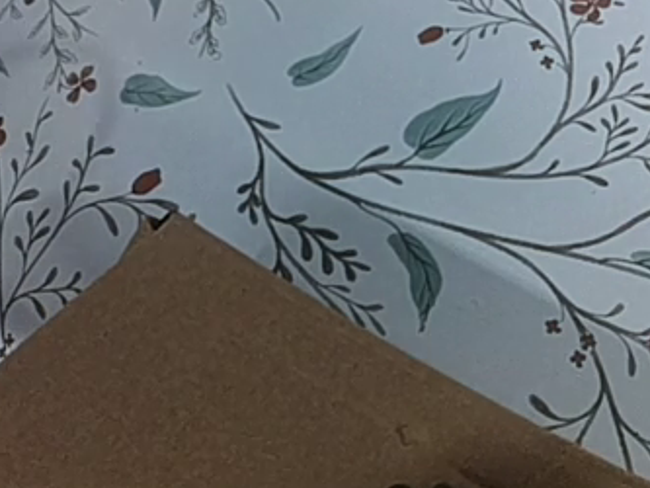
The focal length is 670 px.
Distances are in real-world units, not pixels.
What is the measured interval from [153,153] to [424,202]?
3.56 inches

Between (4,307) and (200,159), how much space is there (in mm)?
88

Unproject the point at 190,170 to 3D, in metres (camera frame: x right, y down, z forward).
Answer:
(-0.042, -0.022, 0.205)

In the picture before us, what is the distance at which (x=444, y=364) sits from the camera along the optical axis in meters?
0.17

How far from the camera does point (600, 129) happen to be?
170mm

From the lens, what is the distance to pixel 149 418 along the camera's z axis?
0.11 m

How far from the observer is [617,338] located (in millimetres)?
156

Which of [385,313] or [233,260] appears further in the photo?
[385,313]

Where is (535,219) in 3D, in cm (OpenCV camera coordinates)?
(5.5, -0.6, 17.0)

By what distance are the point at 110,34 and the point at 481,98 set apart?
13.9cm

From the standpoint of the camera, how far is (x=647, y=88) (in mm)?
169

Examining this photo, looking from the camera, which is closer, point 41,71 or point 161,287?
point 161,287

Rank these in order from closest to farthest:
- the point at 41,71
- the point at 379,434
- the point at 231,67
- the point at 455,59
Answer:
1. the point at 379,434
2. the point at 455,59
3. the point at 231,67
4. the point at 41,71

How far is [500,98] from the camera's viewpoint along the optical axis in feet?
0.59

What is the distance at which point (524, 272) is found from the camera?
16.7 cm

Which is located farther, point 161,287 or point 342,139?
point 342,139

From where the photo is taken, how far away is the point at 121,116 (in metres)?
0.22

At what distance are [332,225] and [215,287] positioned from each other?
0.07 meters

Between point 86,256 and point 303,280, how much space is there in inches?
2.97

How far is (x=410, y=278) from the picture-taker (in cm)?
17.6

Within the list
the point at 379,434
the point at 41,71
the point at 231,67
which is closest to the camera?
the point at 379,434

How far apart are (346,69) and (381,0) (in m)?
0.03

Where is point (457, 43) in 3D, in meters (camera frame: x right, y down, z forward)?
(0.039, -0.060, 0.189)
